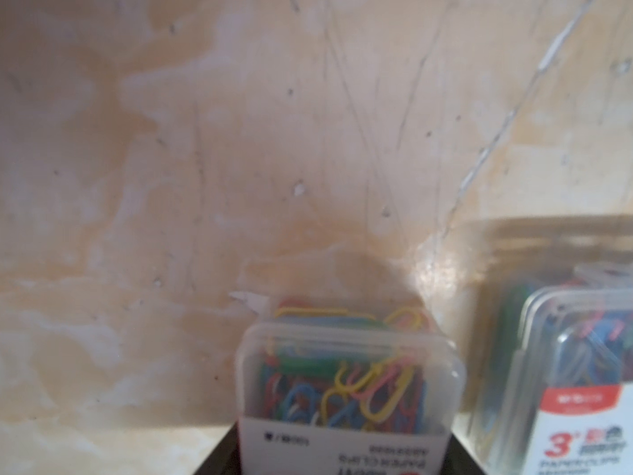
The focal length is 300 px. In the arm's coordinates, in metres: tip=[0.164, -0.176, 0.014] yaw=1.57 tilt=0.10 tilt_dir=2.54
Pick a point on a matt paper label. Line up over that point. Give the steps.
Matt paper label: pixel (312, 473)
Spot straight below the gripper: (336, 434)
Gap right in the picture: about -0.007 m
Gap up in the picture: about 0.008 m, after correcting for the viewing angle (in raw pixels, the point is below the landing spot)
Picture right, in the arm's axes = (cos(yaw), sin(yaw)) = (cos(1.57), sin(1.57)) = (0.001, 1.000)
Picture up, in the arm's axes = (-sin(yaw), cos(yaw)) = (-1.000, 0.001)
Move = gap right * picture right + gap up * picture up = -0.007 * (0.001, 1.000) + 0.008 * (-1.000, 0.001) = (-0.008, -0.007) m
Target = tip + move = (0.164, -0.176) + (-0.008, -0.007) = (0.156, -0.183) m
Distance to move = sqrt((-0.008)^2 + (-0.007)^2) = 0.011 m
Already lined up (within 0.02 m)? 0.011 < 0.02, so yes
